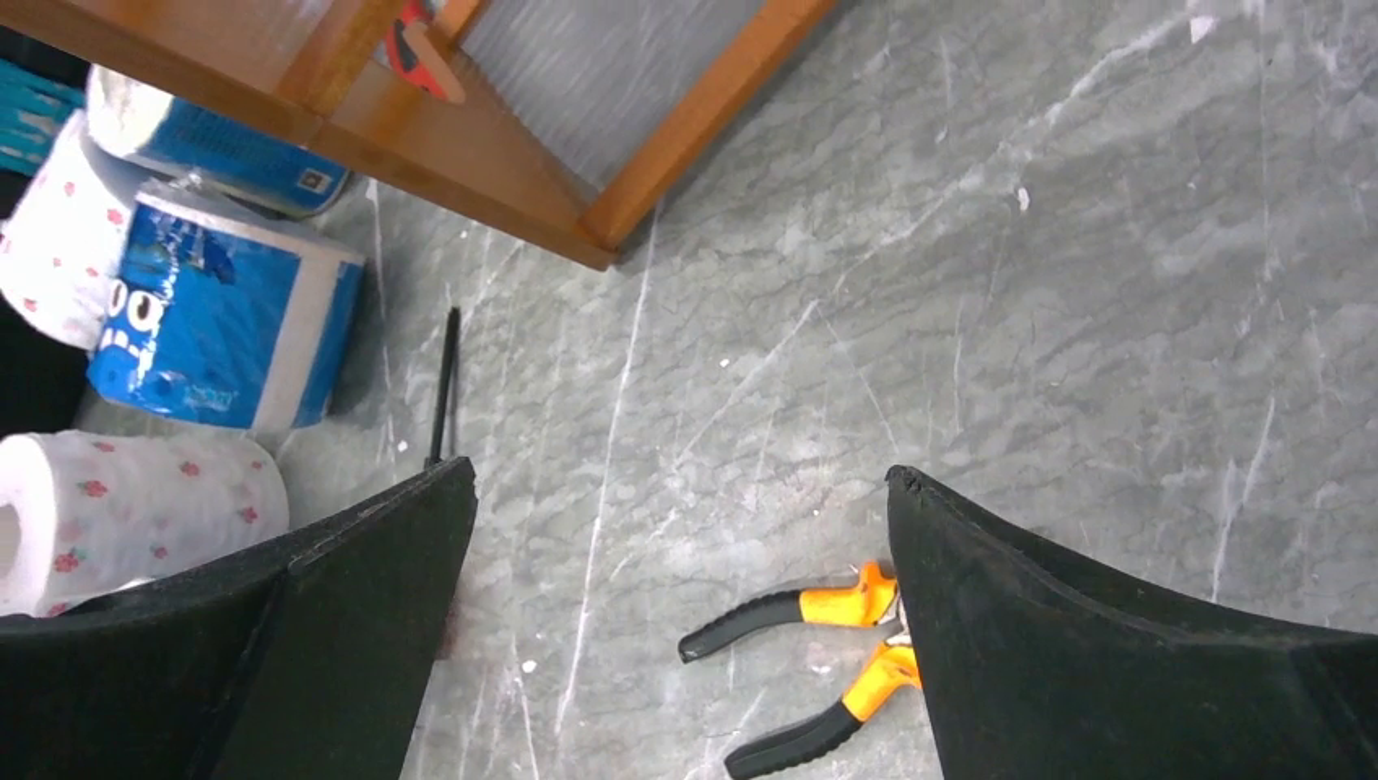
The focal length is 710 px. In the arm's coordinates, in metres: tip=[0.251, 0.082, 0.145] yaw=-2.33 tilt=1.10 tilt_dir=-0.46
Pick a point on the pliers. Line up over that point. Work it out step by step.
Pliers: at (839, 606)
Where the gripper would land: (868, 482)
Offset right in the image ≈ -0.008 m
Offset up in the image ≈ -0.044 m
Image right, in the arm's axes = (cos(yaw), sin(yaw)) = (cos(-2.33), sin(-2.33)) = (-0.688, -0.725)
Image up, in the arm's axes = (-sin(yaw), cos(yaw)) = (0.725, -0.688)
Move = offset right × image right + offset up × image up = -0.008 × (-0.688, -0.725) + (-0.044) × (0.725, -0.688) = (-0.026, 0.036) m
Target = tip + move = (0.251, 0.082) + (-0.026, 0.036) = (0.225, 0.118) m
Distance to move = √((-0.026)² + 0.036²) = 0.044 m
Already lined up (within 0.02 m)? 0.044 ≥ 0.02, so no
